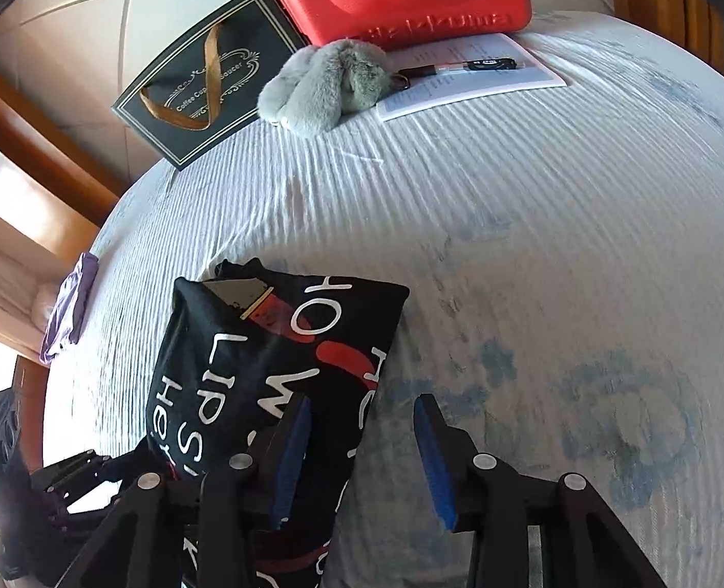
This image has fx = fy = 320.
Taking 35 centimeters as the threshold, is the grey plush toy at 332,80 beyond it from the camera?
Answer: No.
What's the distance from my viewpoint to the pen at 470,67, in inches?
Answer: 9.3 inches, roughly.
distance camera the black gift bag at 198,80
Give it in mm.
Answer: It's roughly 295 millimeters from the lens.
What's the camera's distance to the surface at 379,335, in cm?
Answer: I'd say 14.7 centimeters.
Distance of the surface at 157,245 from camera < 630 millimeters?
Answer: Yes.
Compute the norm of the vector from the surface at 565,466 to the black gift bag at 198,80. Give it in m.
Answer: That's roughly 0.499 meters.
